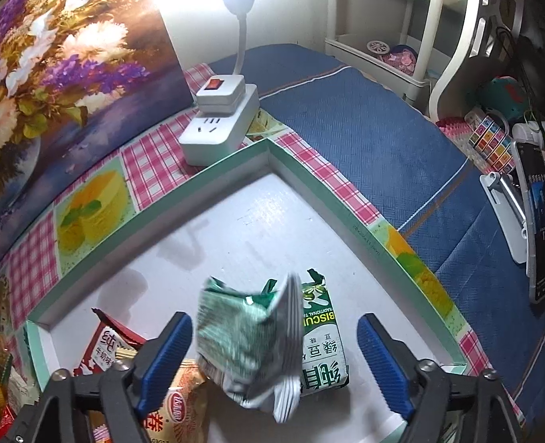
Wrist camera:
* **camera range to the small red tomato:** not in the image
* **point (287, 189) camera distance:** 20.9 cm
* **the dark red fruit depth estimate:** not in the image
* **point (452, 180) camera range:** 21.2 cm
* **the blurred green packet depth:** 9.1 cm
